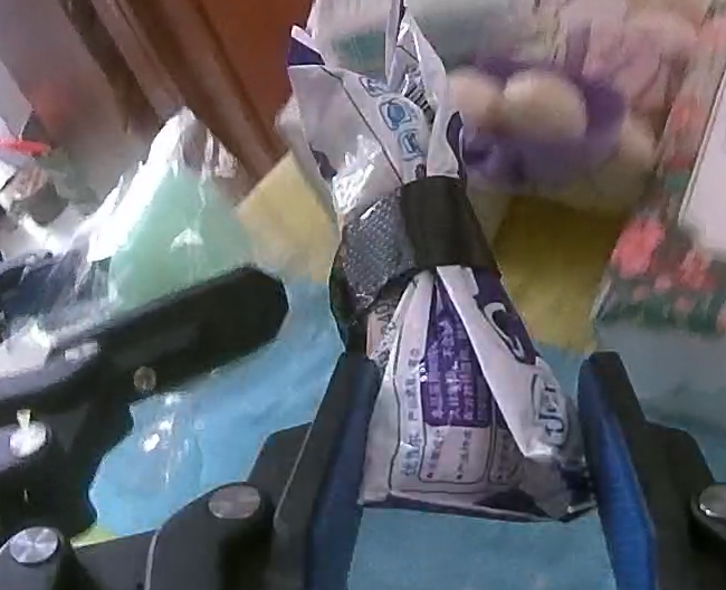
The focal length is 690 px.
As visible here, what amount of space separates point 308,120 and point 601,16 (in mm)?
240

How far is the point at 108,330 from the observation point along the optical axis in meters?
0.133

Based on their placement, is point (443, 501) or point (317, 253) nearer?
point (443, 501)

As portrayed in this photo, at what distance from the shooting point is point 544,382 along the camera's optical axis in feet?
0.366

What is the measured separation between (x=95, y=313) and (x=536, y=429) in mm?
111

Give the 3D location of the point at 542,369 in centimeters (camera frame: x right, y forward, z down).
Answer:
(3.0, 11.3, 1.3)

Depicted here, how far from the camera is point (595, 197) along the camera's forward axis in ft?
0.657

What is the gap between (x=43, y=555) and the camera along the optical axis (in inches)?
2.97

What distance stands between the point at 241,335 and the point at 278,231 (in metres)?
0.162

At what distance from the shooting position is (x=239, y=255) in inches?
6.61

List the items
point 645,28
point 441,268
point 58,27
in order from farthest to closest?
point 58,27, point 645,28, point 441,268

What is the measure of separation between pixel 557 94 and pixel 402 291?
76mm

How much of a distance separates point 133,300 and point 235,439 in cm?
9.9

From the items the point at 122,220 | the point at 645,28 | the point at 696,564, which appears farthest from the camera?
the point at 645,28

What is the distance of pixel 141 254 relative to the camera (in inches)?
6.41

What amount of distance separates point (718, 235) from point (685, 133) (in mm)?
43

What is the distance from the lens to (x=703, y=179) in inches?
6.54

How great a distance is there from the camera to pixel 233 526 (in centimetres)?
8.2

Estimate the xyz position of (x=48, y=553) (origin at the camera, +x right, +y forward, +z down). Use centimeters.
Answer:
(-4.0, 7.6, 3.3)

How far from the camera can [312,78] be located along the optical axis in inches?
5.70

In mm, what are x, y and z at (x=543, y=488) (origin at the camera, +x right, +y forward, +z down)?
(28, 107, 32)

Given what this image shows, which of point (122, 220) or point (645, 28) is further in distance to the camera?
point (645, 28)

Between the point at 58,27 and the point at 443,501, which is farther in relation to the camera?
the point at 58,27
